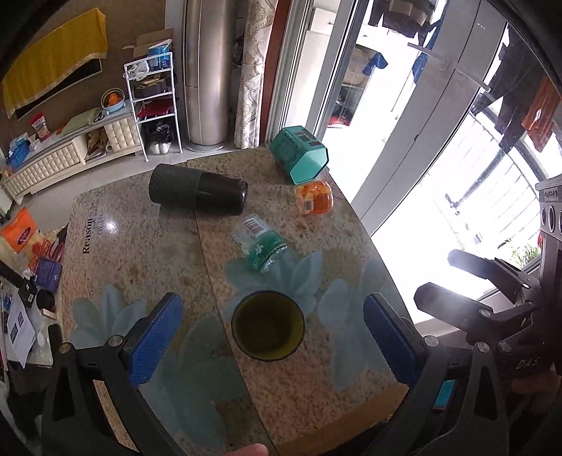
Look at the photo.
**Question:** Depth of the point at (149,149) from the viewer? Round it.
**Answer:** The point at (149,149) sits about 161 cm away.

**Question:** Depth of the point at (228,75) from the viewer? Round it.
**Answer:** The point at (228,75) sits about 126 cm away.

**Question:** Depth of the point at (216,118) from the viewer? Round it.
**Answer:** The point at (216,118) sits about 150 cm away.

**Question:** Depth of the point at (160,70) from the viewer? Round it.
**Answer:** The point at (160,70) sits about 98 cm away.

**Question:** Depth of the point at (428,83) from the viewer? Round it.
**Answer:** The point at (428,83) sits about 39 cm away.

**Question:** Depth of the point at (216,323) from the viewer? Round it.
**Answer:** The point at (216,323) sits about 29 cm away.

